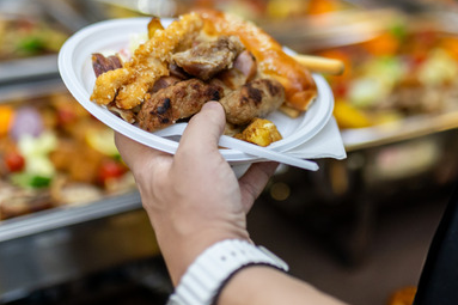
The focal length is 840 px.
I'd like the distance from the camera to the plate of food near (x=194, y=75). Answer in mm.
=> 663
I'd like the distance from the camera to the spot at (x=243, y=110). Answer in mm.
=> 646
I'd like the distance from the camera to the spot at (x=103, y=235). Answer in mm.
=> 883
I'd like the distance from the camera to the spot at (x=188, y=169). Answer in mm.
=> 560
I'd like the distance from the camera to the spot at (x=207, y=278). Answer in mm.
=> 538
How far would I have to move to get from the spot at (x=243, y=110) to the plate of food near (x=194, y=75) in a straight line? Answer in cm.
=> 5.0
